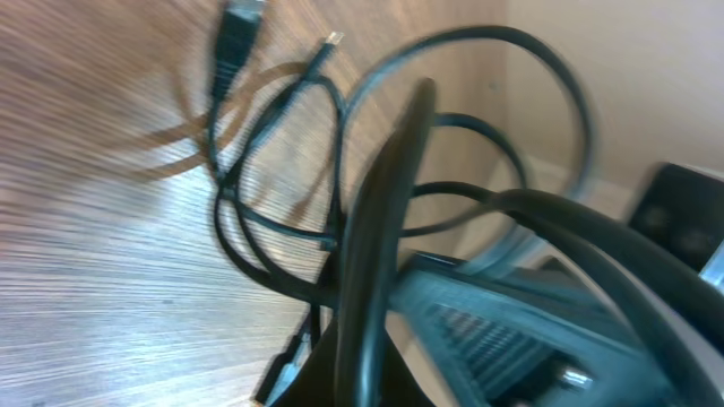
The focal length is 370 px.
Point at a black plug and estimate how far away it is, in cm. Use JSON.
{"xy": [240, 24], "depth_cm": 16.8}
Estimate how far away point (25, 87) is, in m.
0.115
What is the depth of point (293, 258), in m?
0.287
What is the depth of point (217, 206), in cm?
20.0
